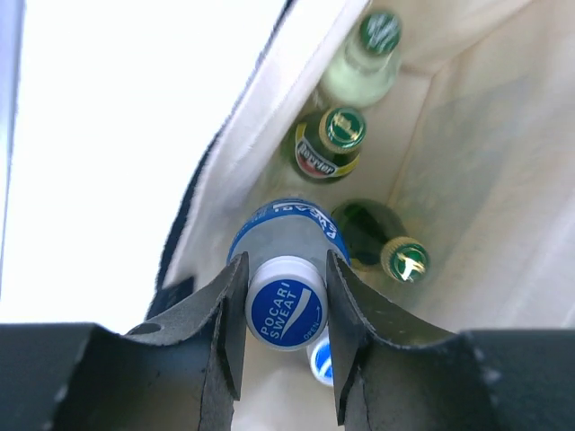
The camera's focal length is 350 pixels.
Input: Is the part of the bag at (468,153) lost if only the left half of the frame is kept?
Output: Yes.
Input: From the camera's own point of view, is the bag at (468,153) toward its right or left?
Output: Right.
